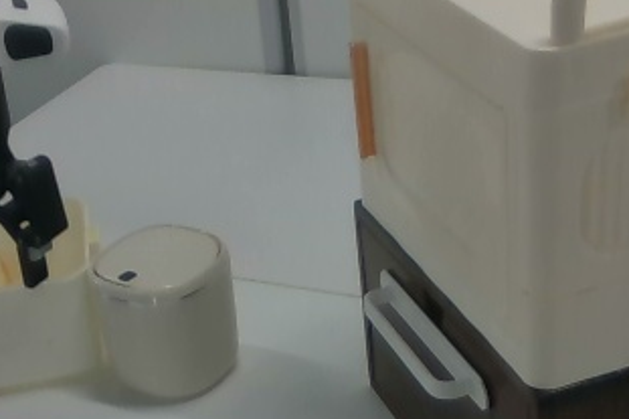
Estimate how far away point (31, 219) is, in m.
0.871
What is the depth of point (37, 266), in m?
0.906
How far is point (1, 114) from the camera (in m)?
0.860
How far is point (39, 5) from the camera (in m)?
0.841
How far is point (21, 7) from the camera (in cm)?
83.1
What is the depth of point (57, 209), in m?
0.883
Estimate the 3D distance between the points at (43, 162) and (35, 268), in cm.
8.4
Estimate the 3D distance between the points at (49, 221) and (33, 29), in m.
0.139
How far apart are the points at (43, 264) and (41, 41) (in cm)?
16.8
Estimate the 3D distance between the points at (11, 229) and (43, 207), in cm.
3.6
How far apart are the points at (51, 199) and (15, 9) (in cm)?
13.3
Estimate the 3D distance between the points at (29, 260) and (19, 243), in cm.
1.8
